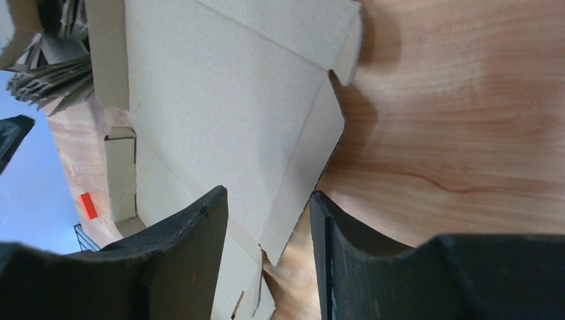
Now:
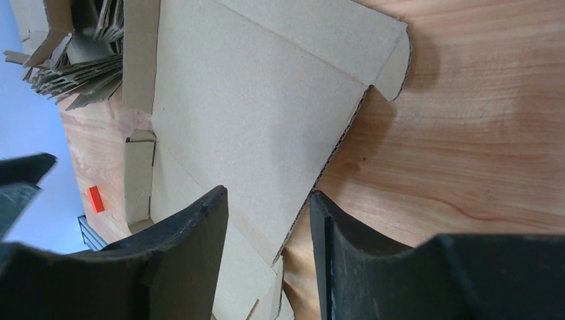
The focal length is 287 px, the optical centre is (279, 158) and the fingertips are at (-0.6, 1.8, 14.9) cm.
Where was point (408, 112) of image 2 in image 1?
[377, 85]
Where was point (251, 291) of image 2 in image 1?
[236, 283]
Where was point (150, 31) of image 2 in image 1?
[116, 25]
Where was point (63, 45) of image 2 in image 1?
[32, 45]
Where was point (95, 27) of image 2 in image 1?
[60, 24]
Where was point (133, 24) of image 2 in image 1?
[97, 18]
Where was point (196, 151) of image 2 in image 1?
[176, 146]
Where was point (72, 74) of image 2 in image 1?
[46, 76]
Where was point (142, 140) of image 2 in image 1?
[121, 137]
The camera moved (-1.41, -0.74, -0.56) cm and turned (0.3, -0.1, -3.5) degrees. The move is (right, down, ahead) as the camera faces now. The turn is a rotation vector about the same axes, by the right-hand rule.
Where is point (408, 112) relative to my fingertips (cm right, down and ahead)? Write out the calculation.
Match in image 1: (377, 85)
Lens distortion: small
Without the rotation = (377, 85) rotated by (-0.3, 0.1, 3.5) degrees = (382, 93)
Parallax in x = 382 - 408 = -26 px
Pixels from centre = 382 - 279 = 103 px
Depth = (focal length * move right - pixels from centre * move ahead) / parallax = (287 * (-1.41) - 103 * (-0.56)) / (-26) = (-404.67 - (-57.68)) / (-26) = -346.99 / (-26) = 13.3 cm
Right of the camera = (x - centre x) * depth / focal length = (408 - 279) * 13.3 / 287 = 6.0 cm
Down from the camera = (y - centre y) * depth / focal length = (112 - 158) * 13.3 / 287 = -2.1 cm
From the fingertips = (right, down, depth) - fingertips = (6.0, -2.1, 13.3) - (-0.6, 1.8, 14.9) = (6.6, -3.9, -1.6) cm
Between the fingers? no
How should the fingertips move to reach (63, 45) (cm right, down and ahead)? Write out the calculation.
Match in image 1: (32, 45)
Lens distortion: small
Without the rotation = (32, 45) rotated by (-0.3, 0.1, 3.5) degrees = (41, 32)
Parallax in x = 41 - 63 = -22 px
Pixels from centre = 41 - 279 = -238 px
Depth = (focal length * move right - pixels from centre * move ahead) / parallax = (287 * (-1.41) - (-238) * (-0.56)) / (-22) = (-404.67 - 133.28) / (-22) = -537.95 / (-22) = 24.5 cm
Right of the camera ~ -18.7 cm
Down from the camera ~ -9.8 cm
From the fingertips = (right, down, depth) - fingertips = (-18.7, -9.8, 24.5) - (-0.6, 1.8, 14.9) = (-18.1, -11.6, 9.6) cm
Between the fingers? no
